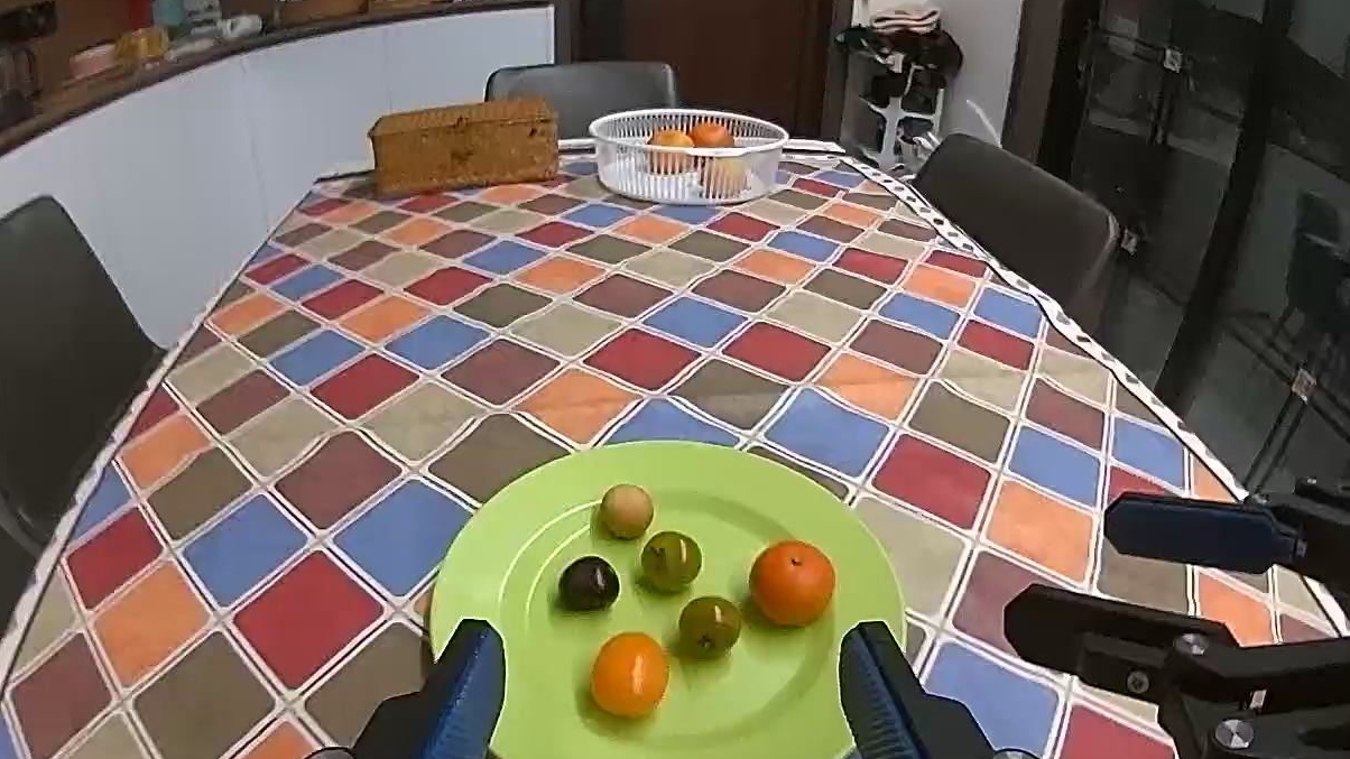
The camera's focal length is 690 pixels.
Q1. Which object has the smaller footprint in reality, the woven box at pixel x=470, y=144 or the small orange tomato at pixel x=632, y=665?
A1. the small orange tomato

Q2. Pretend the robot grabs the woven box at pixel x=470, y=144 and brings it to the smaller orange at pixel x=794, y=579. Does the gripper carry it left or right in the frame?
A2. right

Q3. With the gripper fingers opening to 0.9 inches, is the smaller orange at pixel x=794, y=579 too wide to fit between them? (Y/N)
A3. Y

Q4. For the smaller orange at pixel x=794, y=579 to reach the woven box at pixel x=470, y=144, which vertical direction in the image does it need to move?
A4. up

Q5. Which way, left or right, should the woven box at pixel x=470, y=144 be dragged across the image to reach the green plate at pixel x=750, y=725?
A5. right

